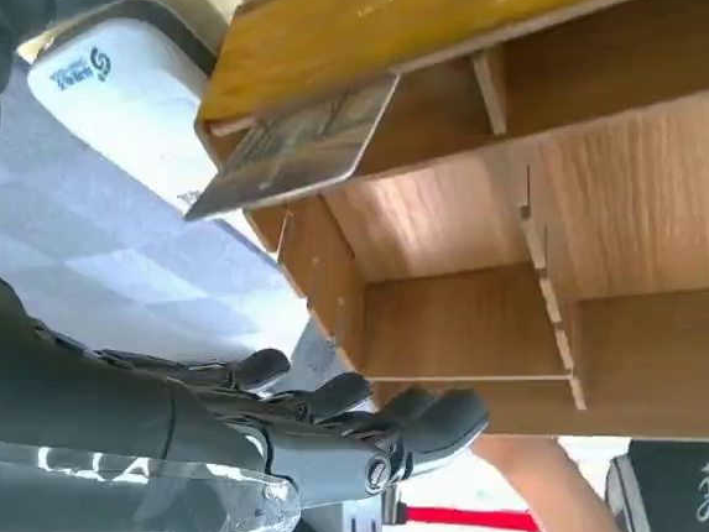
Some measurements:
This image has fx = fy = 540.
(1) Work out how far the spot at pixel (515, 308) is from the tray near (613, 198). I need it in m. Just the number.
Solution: 0.061
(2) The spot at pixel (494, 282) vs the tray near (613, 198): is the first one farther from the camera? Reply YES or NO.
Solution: YES.
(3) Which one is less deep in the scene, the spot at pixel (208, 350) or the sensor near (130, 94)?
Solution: sensor near (130, 94)
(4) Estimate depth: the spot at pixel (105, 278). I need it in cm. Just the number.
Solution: 259.9
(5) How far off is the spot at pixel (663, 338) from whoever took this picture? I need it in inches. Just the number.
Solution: 8.8
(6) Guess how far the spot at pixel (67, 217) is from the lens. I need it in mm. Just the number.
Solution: 2061
